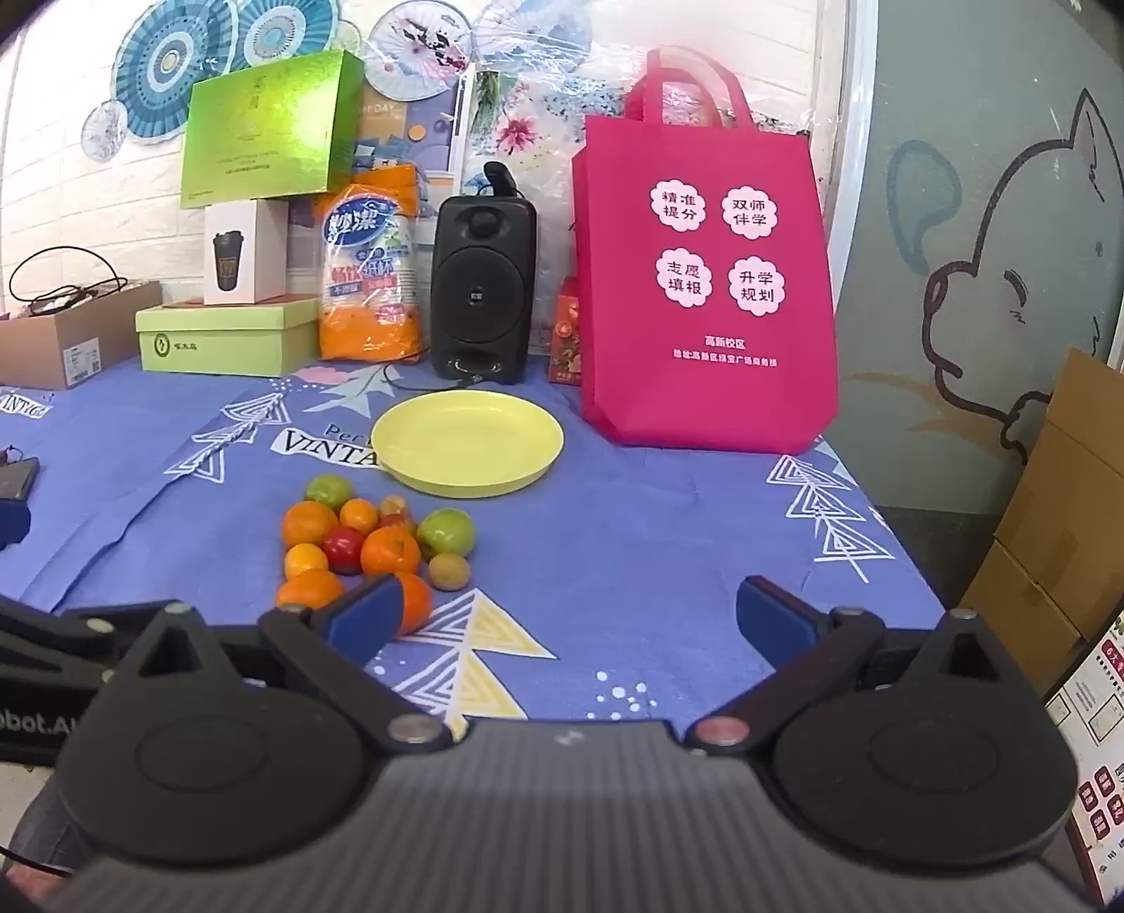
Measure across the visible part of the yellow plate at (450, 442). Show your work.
Physical size ~ 18.1 cm
Opposite edges: (371, 444), (562, 444)
Size in pixels = 562 - 371 = 191 px
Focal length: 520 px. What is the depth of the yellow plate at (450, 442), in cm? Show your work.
Depth = focal length * physical size / size in pixels = 520 * 18.1 / 191 = 49.3 cm
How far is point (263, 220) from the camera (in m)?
0.582
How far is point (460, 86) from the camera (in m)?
0.586
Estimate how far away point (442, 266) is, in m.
0.591
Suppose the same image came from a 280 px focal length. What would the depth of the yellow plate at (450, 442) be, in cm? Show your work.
Depth = focal length * physical size / size in pixels = 280 * 18.1 / 191 = 26.5 cm
